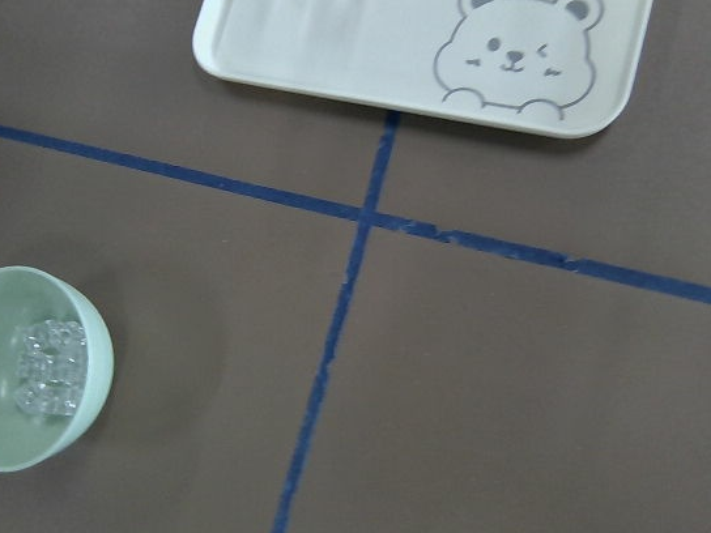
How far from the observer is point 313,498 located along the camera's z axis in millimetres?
390

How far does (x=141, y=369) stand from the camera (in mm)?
440

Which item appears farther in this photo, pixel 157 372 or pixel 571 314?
pixel 157 372

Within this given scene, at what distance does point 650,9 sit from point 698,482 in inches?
11.05

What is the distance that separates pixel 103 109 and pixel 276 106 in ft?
0.49

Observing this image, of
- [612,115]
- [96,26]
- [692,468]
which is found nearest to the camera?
[692,468]

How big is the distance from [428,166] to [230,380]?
199 millimetres

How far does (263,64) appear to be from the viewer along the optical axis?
1.466 feet

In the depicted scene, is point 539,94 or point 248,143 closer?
point 539,94

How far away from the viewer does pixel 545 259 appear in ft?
1.22

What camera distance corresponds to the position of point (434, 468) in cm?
37.2

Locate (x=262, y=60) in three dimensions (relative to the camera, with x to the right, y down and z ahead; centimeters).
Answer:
(-6.9, -15.2, 44.8)

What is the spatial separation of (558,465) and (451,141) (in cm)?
21.3

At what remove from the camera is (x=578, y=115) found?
14.89 inches

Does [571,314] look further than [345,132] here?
No

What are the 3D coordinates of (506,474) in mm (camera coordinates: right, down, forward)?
(90, 125, 360)

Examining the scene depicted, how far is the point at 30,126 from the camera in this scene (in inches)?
19.83

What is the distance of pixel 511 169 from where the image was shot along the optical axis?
387 millimetres

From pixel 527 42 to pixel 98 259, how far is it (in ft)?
1.14

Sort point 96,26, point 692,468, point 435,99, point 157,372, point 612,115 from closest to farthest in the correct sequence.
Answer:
point 692,468 < point 612,115 < point 435,99 < point 157,372 < point 96,26

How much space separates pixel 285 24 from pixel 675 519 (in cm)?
41.0

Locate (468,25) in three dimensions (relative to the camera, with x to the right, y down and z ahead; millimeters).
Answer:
(76, -163, 408)

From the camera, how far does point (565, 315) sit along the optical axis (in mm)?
365
